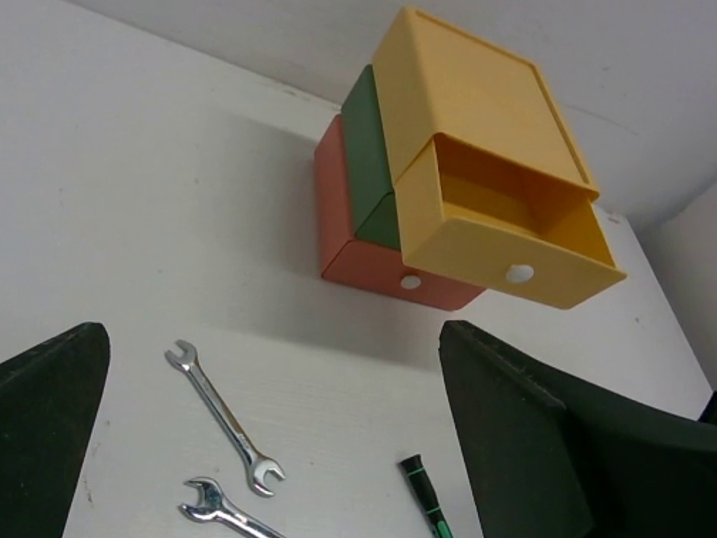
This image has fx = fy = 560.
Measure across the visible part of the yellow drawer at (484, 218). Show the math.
Real size ≈ 18.7 cm
Edge pixels: (396, 193), (611, 255)
Apparent size = sqrt((611 - 396)^2 + (255 - 193)^2) = 224 px
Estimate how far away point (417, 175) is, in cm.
45.9
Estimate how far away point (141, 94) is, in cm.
65.1
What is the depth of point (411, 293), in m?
0.617
